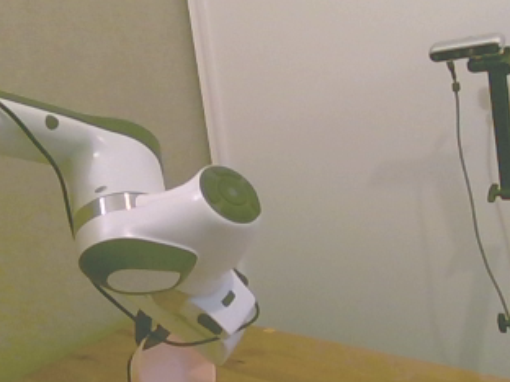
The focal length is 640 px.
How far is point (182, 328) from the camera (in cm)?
77.1
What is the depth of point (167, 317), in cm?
77.1
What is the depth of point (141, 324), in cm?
82.3
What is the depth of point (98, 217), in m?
0.589
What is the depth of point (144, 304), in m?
0.778
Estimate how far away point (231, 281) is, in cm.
73.4
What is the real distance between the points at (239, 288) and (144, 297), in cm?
12.0
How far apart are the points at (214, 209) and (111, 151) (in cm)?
12.3
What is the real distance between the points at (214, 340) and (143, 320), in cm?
11.7
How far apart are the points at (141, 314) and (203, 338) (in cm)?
9.8
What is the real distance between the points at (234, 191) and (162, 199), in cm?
6.9
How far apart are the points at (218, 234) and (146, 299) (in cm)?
20.7
